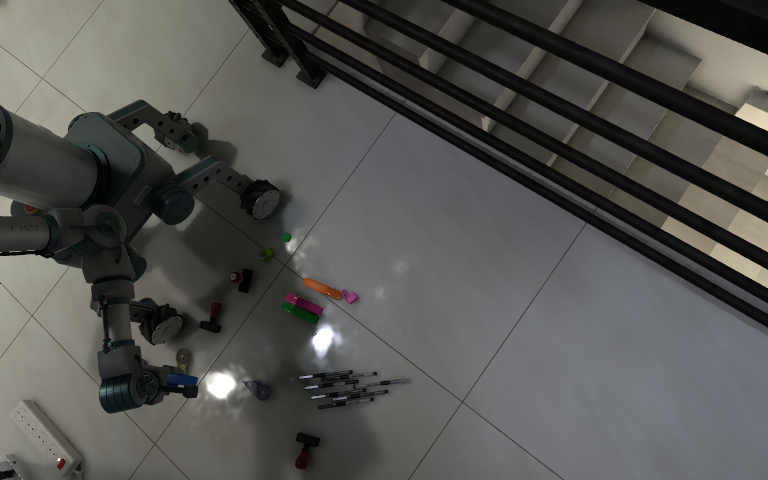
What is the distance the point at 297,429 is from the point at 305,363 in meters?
0.166

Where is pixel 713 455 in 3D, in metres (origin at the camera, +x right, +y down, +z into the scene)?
(0.707, 0.462, 1.127)

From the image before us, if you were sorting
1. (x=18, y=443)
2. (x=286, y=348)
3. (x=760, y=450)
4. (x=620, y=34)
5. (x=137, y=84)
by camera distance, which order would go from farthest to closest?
(x=620, y=34) > (x=137, y=84) > (x=18, y=443) > (x=286, y=348) > (x=760, y=450)

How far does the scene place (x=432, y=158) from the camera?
56.70 inches

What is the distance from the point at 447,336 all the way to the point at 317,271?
39.6 cm

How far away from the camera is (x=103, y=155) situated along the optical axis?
119.4 centimetres

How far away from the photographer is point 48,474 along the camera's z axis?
1490 mm

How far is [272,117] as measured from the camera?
1594mm

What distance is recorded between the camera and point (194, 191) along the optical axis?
128.9cm

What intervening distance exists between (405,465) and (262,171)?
902 millimetres

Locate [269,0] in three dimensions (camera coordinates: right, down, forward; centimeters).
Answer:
(-27.6, -57.7, 126.5)

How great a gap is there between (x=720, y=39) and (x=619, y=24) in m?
0.370

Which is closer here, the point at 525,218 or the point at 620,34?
the point at 525,218

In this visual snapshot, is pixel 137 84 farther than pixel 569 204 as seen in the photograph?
Yes

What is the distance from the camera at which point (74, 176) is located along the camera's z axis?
43.67 inches

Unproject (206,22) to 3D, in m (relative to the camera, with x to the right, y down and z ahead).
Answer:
(-0.589, -0.722, 1.743)

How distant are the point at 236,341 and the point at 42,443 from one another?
628 millimetres

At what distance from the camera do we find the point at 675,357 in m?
1.188

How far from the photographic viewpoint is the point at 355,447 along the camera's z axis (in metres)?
1.308

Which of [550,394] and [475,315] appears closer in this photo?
[550,394]

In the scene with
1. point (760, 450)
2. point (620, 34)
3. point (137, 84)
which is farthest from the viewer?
point (620, 34)

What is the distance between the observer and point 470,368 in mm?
1287

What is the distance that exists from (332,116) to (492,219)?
564mm
